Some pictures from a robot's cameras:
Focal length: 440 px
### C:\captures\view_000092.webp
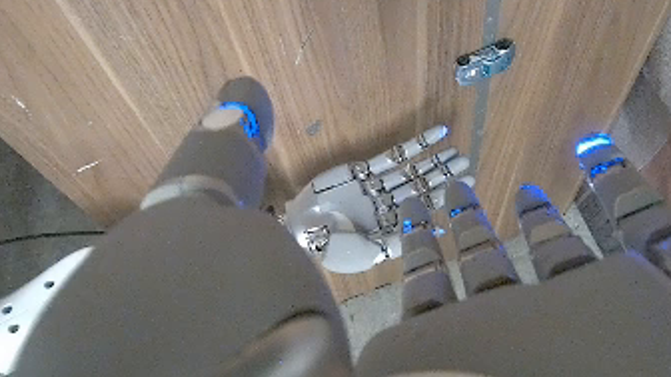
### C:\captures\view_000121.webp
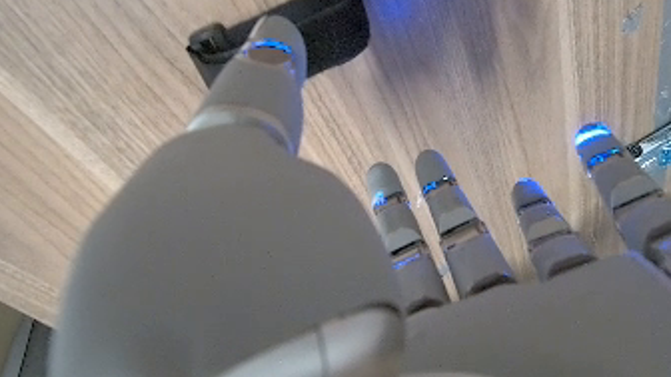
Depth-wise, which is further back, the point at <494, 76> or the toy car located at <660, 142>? the toy car located at <660, 142>
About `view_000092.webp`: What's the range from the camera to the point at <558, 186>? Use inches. 31.4 in
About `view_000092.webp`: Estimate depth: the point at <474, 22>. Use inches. 17.7 in
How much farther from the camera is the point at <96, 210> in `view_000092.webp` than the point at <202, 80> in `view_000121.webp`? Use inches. 11.2 in
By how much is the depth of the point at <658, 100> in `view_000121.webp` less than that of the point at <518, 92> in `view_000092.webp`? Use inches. 9.2 in
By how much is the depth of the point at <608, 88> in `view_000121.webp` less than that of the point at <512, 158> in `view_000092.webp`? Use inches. 14.7 in
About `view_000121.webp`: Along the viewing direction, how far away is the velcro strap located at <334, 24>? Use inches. 8.0 in
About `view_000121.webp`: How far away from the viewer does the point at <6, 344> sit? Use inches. 47.7 in
